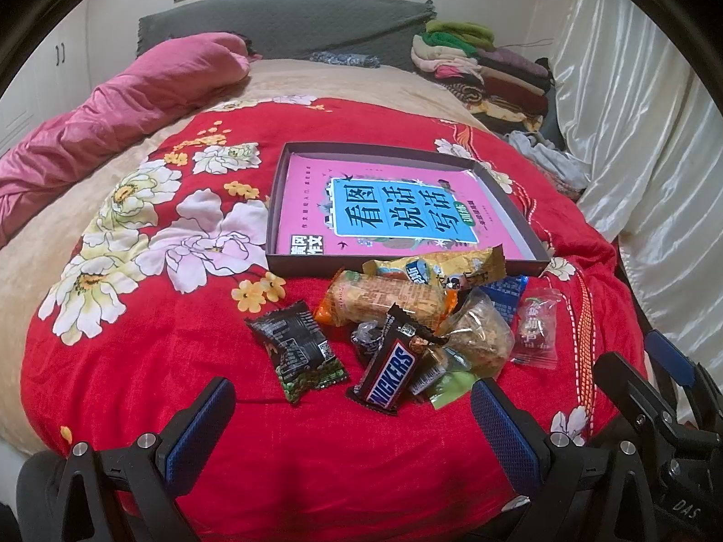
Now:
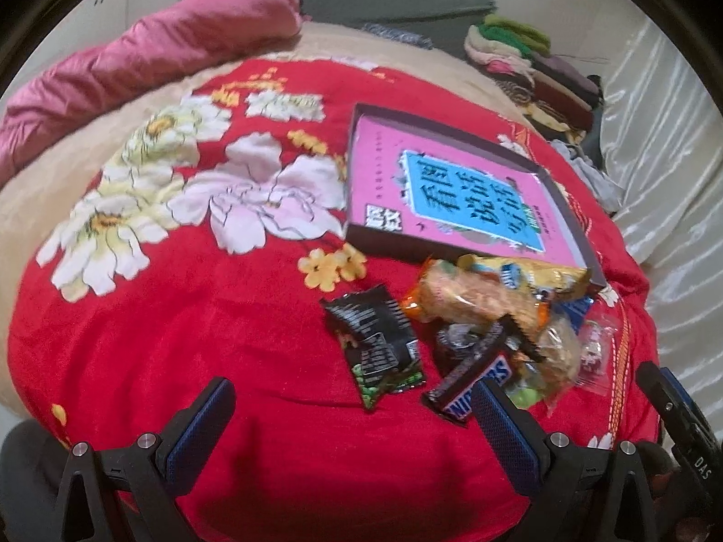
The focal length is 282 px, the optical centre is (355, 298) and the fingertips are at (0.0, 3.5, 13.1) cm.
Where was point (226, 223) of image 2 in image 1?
[178, 270]
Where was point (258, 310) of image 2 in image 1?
[205, 334]
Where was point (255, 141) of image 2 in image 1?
[199, 198]
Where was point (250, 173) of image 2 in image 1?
[200, 225]
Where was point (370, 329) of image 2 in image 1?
[282, 336]
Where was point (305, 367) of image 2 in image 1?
[241, 373]
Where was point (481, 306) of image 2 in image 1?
[378, 303]
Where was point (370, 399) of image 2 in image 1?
[289, 393]
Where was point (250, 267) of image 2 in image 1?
[196, 302]
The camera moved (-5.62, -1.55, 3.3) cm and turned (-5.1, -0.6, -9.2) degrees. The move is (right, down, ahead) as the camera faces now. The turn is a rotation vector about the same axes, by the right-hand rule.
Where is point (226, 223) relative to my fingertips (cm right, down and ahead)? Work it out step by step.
Same point in image 1: (178, 270)
Lens distortion: too large to triangulate
Estimated depth ≈ 17.5 cm
Right of the camera ≈ -8.9 cm
Down from the camera ≈ -5.2 cm
From the fingertips = (right, down, depth) − fingertips = (-8.9, -5.2, 17.5) − (0.0, 3.5, 13.1) = (-8.9, -8.7, 4.4) cm
Between the fingers? no
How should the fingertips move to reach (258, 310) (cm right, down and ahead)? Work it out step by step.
Same point in image 1: (205, 334)
Lens distortion: too large to triangulate
Estimated depth ≈ 15.8 cm
Right of the camera ≈ -5.7 cm
Down from the camera ≈ 0.7 cm
From the fingertips = (right, down, depth) − fingertips = (-5.7, 0.7, 15.8) − (0.0, 3.5, 13.1) = (-5.7, -2.8, 2.7) cm
Between the fingers? no
